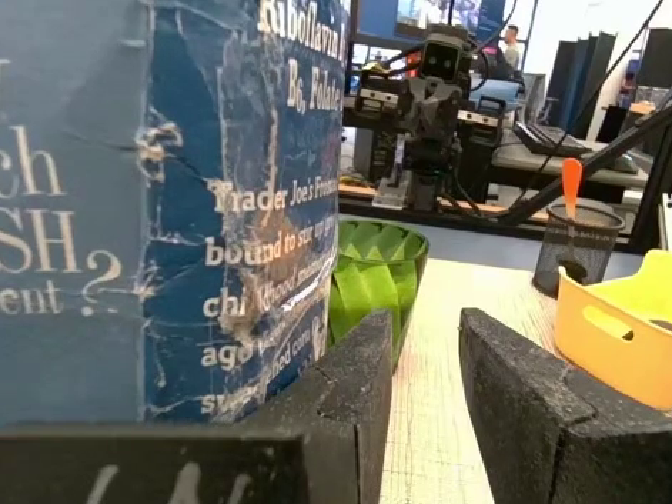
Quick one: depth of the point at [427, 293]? 19.9 inches from the camera.
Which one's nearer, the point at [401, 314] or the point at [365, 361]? That's the point at [365, 361].
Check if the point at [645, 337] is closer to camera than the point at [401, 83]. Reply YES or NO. YES
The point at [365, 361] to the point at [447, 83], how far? Around 21.0 inches.
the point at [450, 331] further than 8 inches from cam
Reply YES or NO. YES
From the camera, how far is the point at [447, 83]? Approximately 21.5 inches.
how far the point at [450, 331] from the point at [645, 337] ~6.5 inches
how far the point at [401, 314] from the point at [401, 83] The distance is about 12.5 inches.
